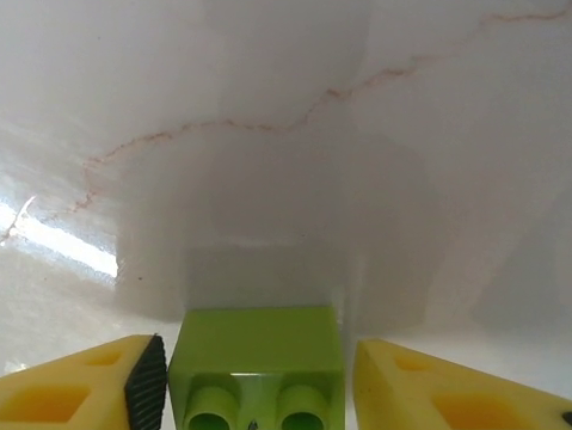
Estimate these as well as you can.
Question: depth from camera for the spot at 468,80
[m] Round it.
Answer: From where the picture was taken, the spot at 468,80 is about 0.08 m away.

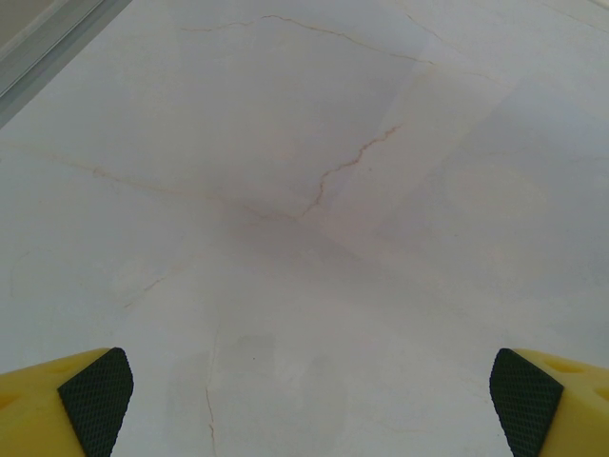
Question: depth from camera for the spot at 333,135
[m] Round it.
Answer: From where the picture was taken, the spot at 333,135 is about 0.25 m away.

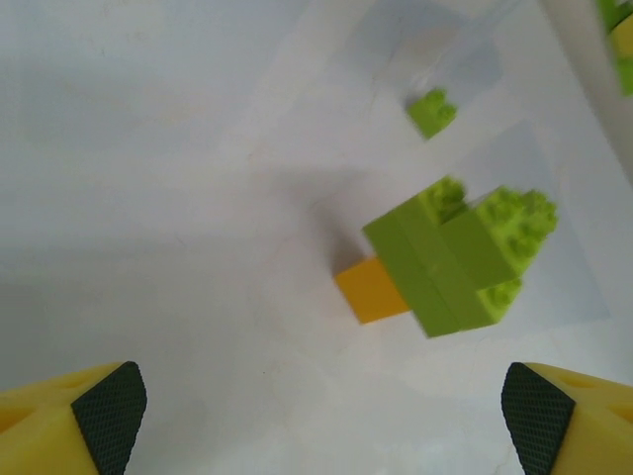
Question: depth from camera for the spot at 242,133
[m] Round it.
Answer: From where the picture was taken, the spot at 242,133 is about 0.21 m away.

